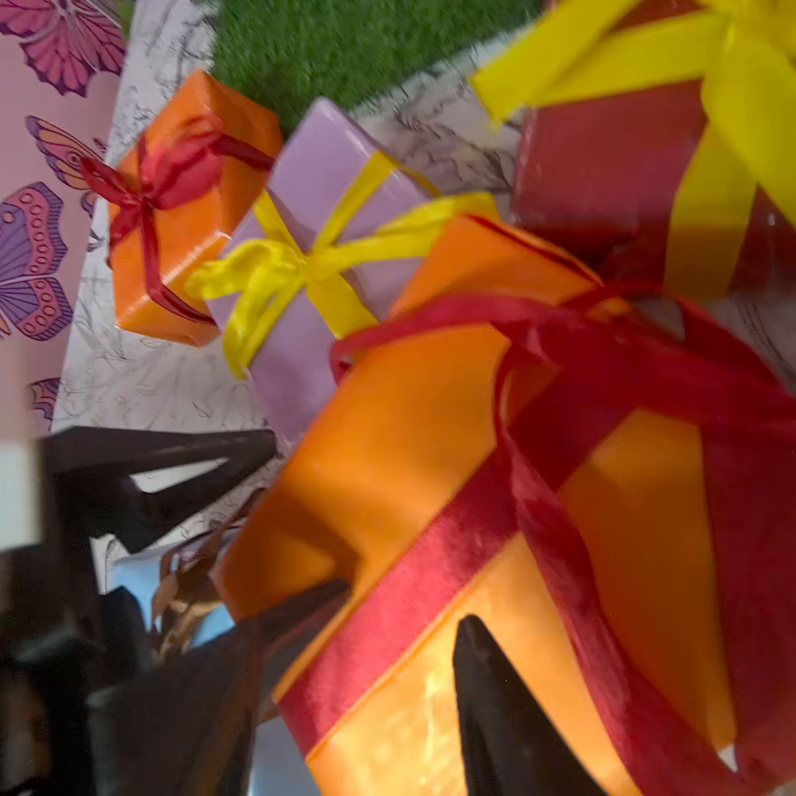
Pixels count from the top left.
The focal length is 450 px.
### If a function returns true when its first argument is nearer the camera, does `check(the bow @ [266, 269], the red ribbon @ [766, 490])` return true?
no

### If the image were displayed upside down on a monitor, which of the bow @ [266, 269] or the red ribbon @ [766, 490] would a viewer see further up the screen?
the red ribbon

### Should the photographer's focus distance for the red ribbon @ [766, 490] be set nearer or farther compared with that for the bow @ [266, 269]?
nearer

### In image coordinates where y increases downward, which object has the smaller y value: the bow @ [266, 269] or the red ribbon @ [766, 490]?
the bow

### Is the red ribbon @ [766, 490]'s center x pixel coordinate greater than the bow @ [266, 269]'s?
yes

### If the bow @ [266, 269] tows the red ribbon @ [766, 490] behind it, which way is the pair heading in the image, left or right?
left

